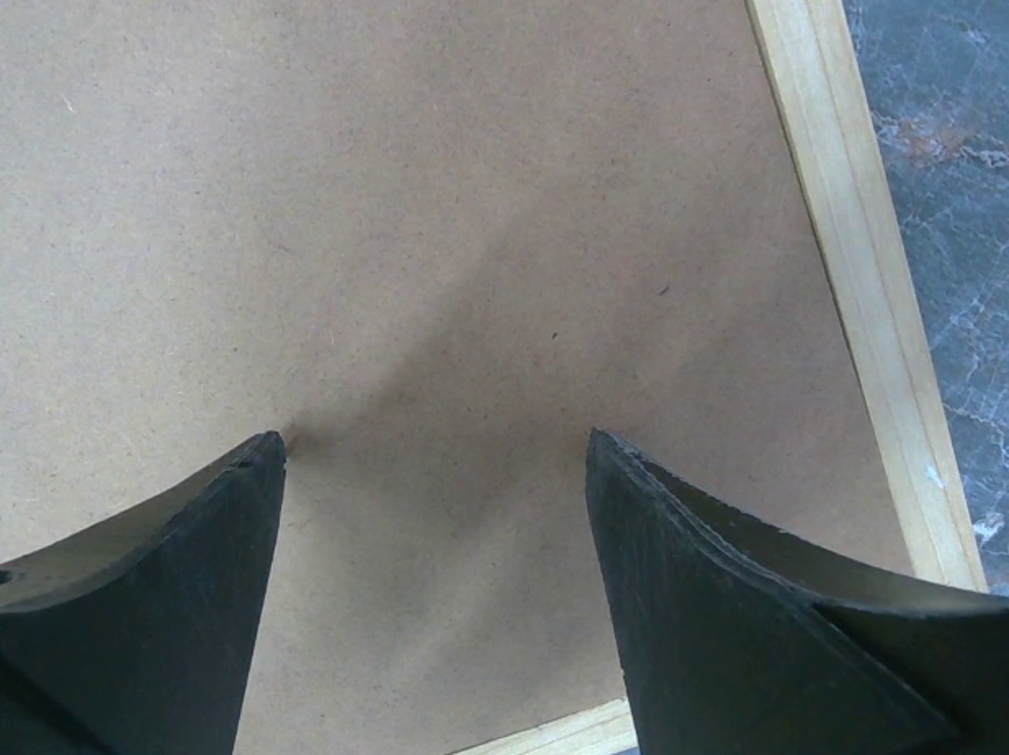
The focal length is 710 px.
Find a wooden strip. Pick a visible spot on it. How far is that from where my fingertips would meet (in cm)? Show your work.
Where the fingertips would meet: at (432, 447), depth: about 14.9 cm
Wooden strip: at (916, 453), depth: about 16.4 cm
Ahead = object depth - fingertip depth = 16.4 - 14.9 = 1.5 cm
Right of the fingertips: about 11.3 cm
Down from the fingertips: about 0.3 cm
Distance = sqrt(ahead^2 + right^2 + down^2) = sqrt(1.5^2 + 11.3^2 + 0.3^2) = 11.4 cm
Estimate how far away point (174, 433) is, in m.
0.16
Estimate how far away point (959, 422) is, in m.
0.16
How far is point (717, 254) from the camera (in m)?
0.15
